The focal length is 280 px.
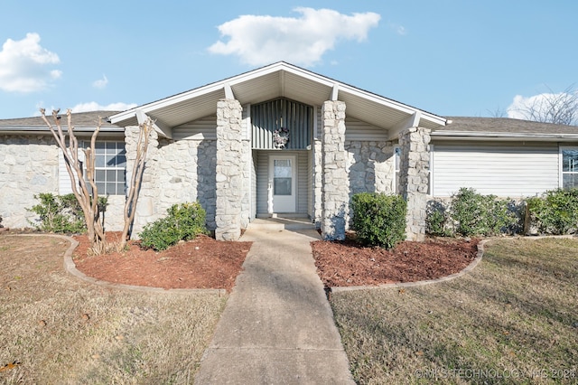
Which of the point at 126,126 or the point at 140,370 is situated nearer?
the point at 140,370

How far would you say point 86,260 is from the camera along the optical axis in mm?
5402

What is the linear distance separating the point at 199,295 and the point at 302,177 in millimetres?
7404

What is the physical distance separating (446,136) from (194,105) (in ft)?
24.3

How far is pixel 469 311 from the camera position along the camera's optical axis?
353 centimetres

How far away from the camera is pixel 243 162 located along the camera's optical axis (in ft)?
27.8

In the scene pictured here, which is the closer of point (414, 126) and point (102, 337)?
point (102, 337)

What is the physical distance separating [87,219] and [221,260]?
112 inches

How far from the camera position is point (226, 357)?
8.82 ft

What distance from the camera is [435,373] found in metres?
2.37

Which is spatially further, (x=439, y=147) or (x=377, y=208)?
(x=439, y=147)

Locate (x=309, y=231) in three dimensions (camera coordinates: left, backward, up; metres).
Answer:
(-0.58, -8.09, -1.13)

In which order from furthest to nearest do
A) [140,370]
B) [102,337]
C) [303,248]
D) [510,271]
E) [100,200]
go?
[100,200], [303,248], [510,271], [102,337], [140,370]

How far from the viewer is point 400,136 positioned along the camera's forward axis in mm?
7539

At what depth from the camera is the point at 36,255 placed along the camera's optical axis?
5.78 m

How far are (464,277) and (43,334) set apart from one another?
19.0 feet

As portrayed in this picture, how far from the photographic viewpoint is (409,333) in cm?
299

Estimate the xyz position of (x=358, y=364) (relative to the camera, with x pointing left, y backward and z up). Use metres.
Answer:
(-0.63, -2.54, -1.55)

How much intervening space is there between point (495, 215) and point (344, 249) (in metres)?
4.40

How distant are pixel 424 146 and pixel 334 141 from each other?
218cm

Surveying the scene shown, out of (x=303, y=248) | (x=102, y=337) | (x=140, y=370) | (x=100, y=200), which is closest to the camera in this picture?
(x=140, y=370)

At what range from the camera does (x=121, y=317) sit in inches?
131

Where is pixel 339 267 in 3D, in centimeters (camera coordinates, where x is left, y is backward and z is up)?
(-93, -523, -138)
